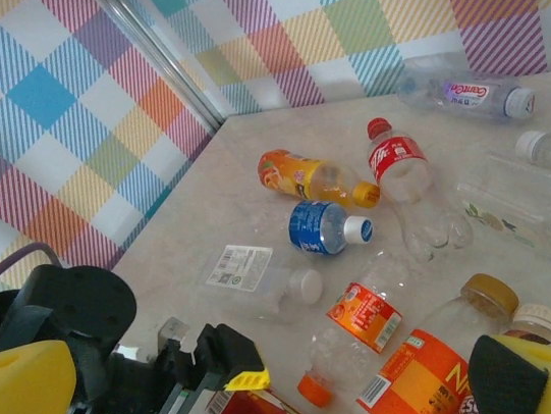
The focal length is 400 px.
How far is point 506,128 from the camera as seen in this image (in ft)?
1.544

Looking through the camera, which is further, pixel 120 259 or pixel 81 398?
pixel 120 259

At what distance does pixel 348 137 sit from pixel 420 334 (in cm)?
38.0

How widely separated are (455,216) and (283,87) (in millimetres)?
489

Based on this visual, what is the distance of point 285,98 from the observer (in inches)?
31.50

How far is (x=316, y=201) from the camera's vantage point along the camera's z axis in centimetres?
48.0

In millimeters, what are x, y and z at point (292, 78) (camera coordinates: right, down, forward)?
(32, -239, 744)

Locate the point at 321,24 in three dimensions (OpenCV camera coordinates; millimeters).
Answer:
(71, -281, 619)

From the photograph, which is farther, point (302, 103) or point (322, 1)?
point (302, 103)

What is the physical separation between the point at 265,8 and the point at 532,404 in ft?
2.226

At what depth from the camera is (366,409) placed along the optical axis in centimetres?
29.2

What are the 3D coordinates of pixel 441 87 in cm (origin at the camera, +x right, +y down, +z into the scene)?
(21.4, -15.4, 51.8)

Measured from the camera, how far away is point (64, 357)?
3.52 inches

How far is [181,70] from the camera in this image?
2.940 ft

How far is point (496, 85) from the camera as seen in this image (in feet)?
1.485

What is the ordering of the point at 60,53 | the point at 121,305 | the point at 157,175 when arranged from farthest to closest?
1. the point at 157,175
2. the point at 60,53
3. the point at 121,305

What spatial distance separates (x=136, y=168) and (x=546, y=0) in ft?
2.465

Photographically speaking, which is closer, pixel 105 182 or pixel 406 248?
pixel 406 248

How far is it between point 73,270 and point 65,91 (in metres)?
0.625

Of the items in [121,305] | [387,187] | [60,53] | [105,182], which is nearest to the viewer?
[121,305]

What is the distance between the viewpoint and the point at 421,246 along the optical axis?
38.0 cm

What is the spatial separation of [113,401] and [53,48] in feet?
2.277

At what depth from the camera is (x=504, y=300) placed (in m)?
0.315
